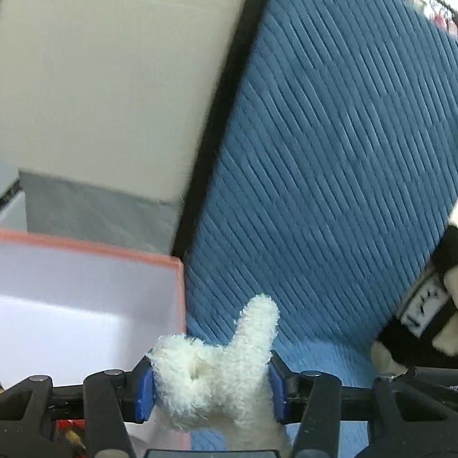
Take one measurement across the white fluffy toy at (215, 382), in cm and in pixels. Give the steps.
True size ≈ 4.3 cm
Opposite edges: (157, 388), (268, 378)
Apparent size = √((268 - 157)² + (388 - 378)²) = 111 px
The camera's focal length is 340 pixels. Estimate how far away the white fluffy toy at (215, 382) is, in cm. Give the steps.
Depth = focal length · true size / apparent size = 340 · 4.3 / 111 = 13.2 cm
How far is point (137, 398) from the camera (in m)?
0.101
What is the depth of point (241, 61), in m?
0.310
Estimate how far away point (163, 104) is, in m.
0.344
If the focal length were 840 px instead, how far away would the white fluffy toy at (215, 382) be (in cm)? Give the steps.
Depth = focal length · true size / apparent size = 840 · 4.3 / 111 = 32.5 cm
